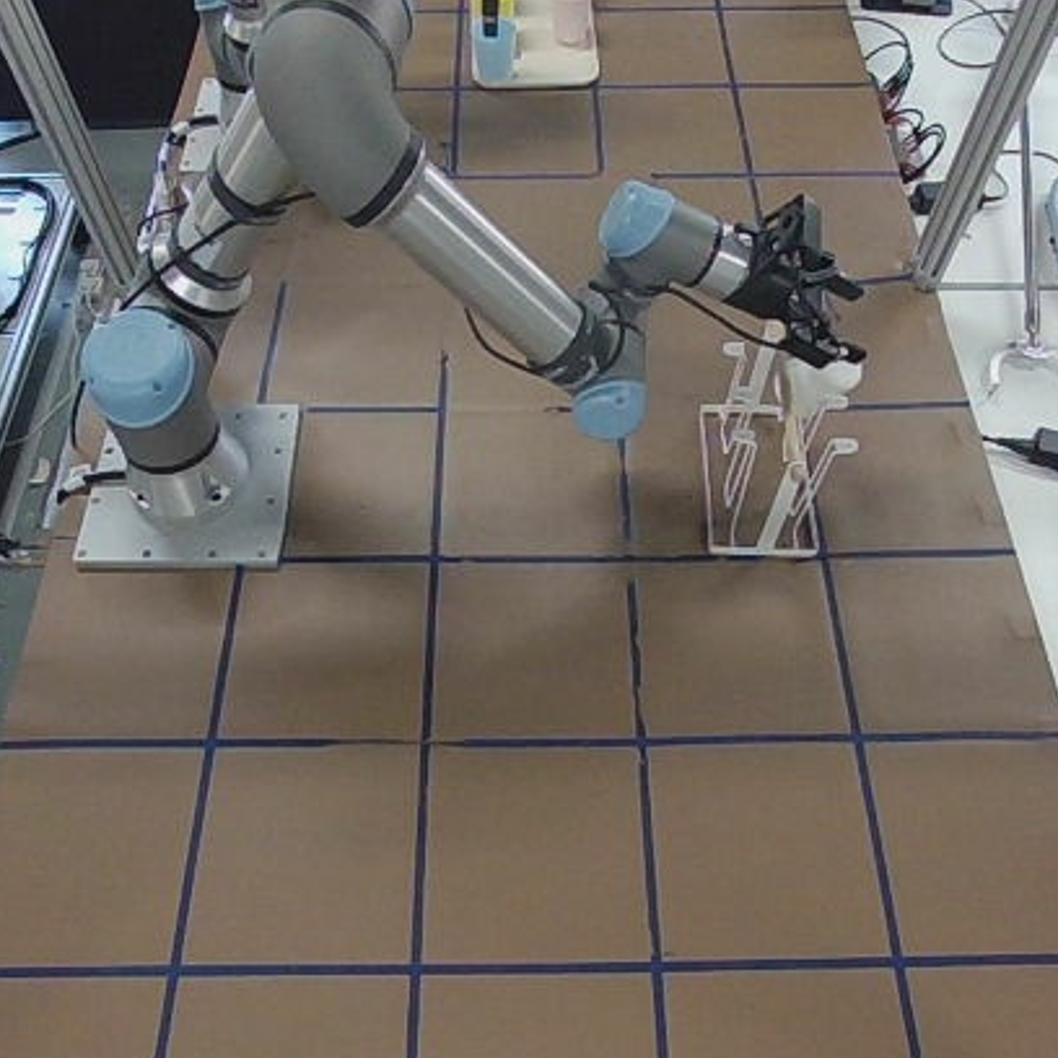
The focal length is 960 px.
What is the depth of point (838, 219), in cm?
149.0
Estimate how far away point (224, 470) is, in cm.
116.7
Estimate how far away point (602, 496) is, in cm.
122.4
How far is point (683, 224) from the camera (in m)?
0.974
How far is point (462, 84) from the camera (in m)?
1.664
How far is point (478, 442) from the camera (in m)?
1.271
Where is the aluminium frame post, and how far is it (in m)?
(1022, 53), 1.105 m
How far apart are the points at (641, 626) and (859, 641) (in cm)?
25.4
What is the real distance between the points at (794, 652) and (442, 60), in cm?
126.3
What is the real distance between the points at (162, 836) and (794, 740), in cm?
69.0
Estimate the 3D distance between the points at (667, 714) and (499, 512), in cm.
34.1
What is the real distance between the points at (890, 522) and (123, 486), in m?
0.966
